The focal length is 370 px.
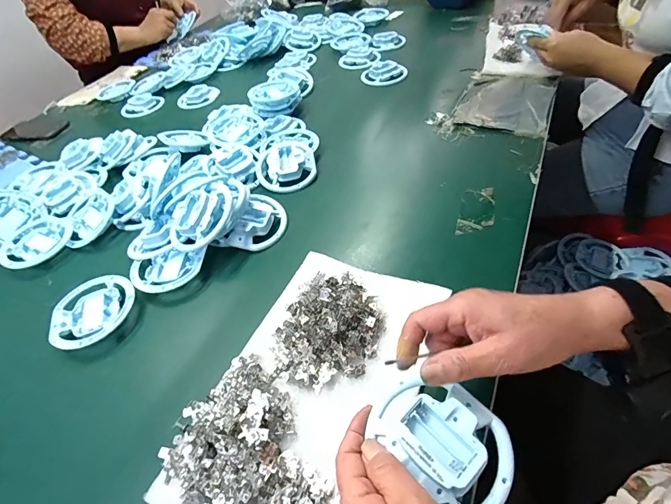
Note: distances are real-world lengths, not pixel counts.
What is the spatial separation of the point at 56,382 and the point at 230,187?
32.5 cm

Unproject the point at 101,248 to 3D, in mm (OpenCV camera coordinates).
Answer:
(-370, -5, 585)

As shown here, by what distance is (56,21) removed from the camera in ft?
3.41

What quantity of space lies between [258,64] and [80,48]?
537mm

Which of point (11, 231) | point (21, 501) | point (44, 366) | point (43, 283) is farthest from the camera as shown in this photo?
point (11, 231)

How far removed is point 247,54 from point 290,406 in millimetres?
1000

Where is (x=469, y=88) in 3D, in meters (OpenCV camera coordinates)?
(0.278, -0.338, 0.764)

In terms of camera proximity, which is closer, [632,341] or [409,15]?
[632,341]

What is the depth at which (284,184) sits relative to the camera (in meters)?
0.62

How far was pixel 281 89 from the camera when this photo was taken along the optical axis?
2.610 feet

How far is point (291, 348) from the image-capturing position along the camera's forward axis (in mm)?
393

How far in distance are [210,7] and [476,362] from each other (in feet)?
4.98

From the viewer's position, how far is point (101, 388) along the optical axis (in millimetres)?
414

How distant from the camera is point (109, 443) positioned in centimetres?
36.6

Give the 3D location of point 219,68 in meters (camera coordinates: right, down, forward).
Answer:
(-0.330, -0.520, 1.046)

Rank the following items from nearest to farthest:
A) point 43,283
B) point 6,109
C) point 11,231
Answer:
1. point 43,283
2. point 11,231
3. point 6,109

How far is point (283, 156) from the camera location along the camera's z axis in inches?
24.83

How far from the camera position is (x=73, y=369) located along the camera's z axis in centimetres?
44.4

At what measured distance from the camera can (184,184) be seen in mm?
540

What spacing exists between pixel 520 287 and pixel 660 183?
32.0 cm

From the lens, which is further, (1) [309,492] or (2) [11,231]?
(2) [11,231]

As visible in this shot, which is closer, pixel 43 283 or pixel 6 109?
pixel 43 283

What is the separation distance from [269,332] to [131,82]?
0.97 m
